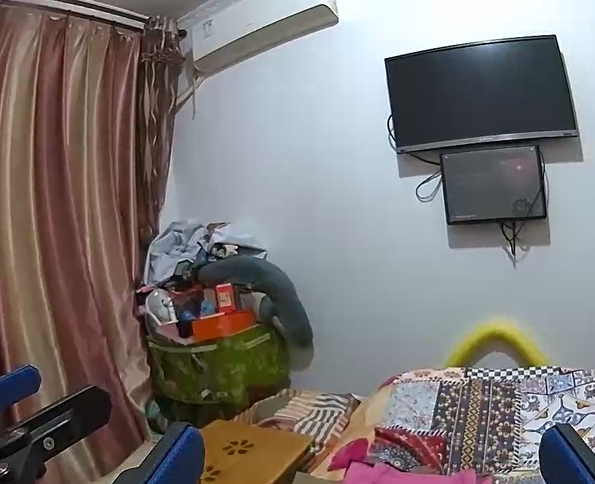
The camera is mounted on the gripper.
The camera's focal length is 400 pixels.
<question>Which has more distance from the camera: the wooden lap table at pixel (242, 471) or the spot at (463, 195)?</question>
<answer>The spot at (463, 195).</answer>
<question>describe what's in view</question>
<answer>A bedroom corner with a patchwork-patterned bedspread, striped curtains, a green container piled with stuff, an air conditioner and two dark screens on a white wall, with dark and blue gripper parts at the edges.</answer>
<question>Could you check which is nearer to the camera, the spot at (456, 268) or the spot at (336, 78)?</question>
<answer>The spot at (456, 268).</answer>
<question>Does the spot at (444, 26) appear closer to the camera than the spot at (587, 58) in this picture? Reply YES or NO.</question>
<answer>NO.</answer>
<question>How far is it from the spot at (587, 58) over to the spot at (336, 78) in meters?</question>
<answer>Approx. 1.11 m.</answer>
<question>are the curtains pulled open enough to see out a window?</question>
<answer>No, no view outside is visible.</answer>
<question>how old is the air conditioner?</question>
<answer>Can't tell its age from the photo.</answer>
